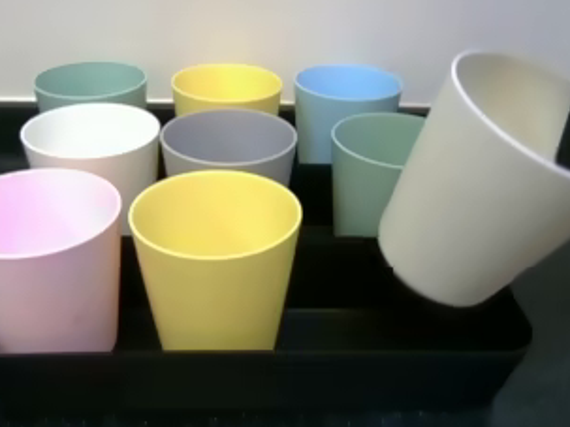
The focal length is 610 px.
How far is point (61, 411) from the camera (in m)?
0.27
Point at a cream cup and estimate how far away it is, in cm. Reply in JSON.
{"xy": [497, 189], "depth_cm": 19.5}
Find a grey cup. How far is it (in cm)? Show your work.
Location: (228, 145)
Edge pixels: (160, 138), (293, 149)
Span in the image = sqrt((293 - 160)^2 + (149 - 138)^2) = 133 px
Physical span ≈ 7.4 cm
Depth = focal length * physical span / span in the image = 610 * 7.4 / 133 = 33.9 cm
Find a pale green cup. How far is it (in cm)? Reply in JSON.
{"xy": [371, 170], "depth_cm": 31.2}
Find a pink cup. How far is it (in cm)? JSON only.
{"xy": [34, 258], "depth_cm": 22.7}
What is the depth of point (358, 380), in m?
0.27
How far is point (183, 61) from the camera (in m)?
0.46
